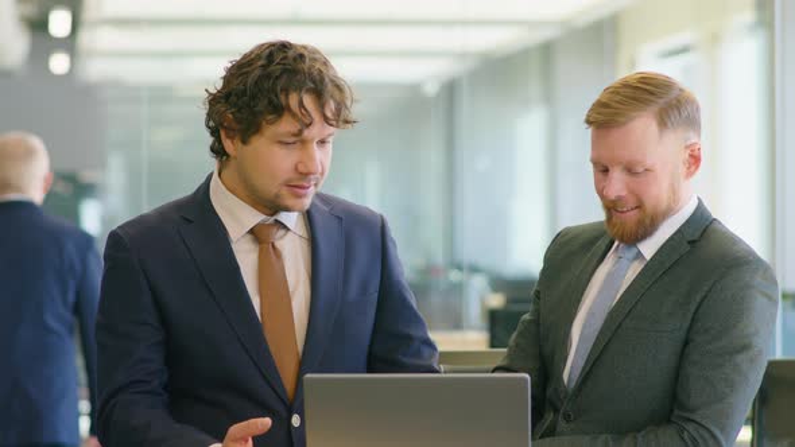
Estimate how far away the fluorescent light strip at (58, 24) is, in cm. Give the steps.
Edges: (60, 6), (60, 38)
Real size ≈ 19.6 cm
Size in pixels = 38 − 6 = 32 px
Focal length ≈ 1300 px
Distance = focal length × real size / size in pixels = 1300 × 19.6 / 32 = 796.3 cm
